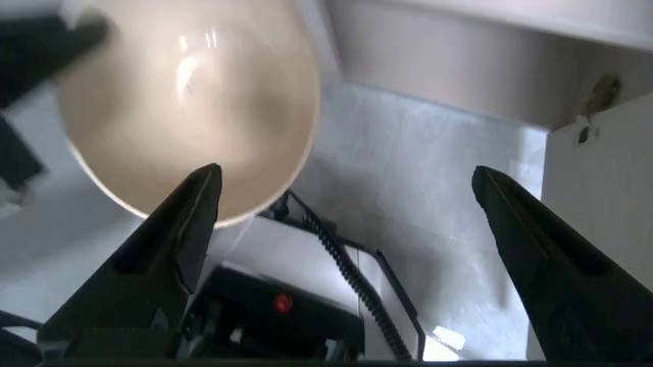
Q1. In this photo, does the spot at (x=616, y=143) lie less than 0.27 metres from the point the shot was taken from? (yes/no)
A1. no

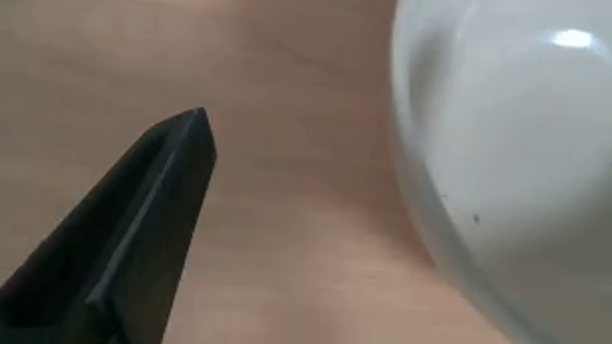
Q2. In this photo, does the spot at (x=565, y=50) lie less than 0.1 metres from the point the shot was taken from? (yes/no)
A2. no

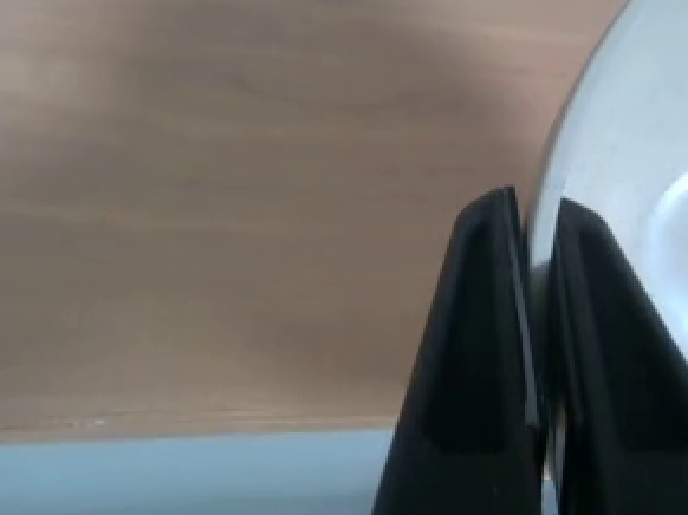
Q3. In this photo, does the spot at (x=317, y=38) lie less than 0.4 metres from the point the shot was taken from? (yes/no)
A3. yes

